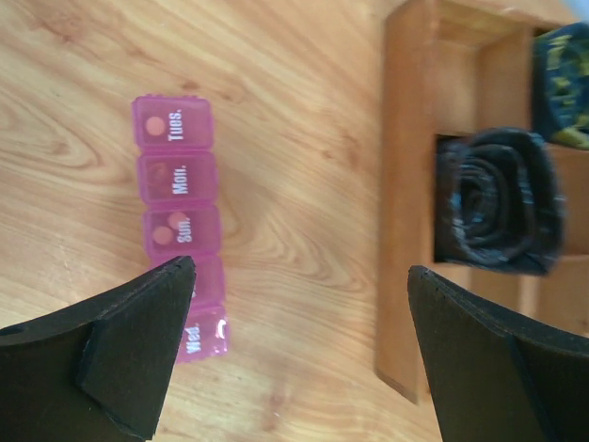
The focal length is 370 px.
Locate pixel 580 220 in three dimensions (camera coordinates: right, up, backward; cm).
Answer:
(23.3, 0.0, -29.2)

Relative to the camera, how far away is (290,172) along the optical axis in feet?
0.791

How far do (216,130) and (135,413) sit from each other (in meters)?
0.163

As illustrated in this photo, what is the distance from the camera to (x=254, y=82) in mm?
231

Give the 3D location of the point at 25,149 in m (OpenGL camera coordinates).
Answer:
(-0.138, 0.037, -0.189)

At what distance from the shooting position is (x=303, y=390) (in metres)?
0.248

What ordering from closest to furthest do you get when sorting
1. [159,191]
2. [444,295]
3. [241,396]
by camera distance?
1. [444,295]
2. [159,191]
3. [241,396]

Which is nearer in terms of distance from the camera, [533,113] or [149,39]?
[149,39]

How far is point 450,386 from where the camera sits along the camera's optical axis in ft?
0.343

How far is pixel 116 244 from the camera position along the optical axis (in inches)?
8.07

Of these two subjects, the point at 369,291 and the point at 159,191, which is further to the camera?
the point at 369,291

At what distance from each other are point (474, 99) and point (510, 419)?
27.2 centimetres

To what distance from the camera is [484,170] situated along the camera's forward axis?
0.241 meters

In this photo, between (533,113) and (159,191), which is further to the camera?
(533,113)

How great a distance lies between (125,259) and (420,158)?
0.184 metres

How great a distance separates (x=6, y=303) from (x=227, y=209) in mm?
123

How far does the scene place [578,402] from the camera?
0.187 ft

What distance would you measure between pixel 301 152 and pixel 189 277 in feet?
0.414

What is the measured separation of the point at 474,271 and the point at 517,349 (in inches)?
9.28

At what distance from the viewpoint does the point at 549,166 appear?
8.84 inches

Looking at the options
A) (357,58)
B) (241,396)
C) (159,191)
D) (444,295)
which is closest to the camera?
(444,295)

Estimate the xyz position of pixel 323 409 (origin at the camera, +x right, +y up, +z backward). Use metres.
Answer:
(0.020, -0.132, -0.253)

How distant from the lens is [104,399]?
0.085 meters
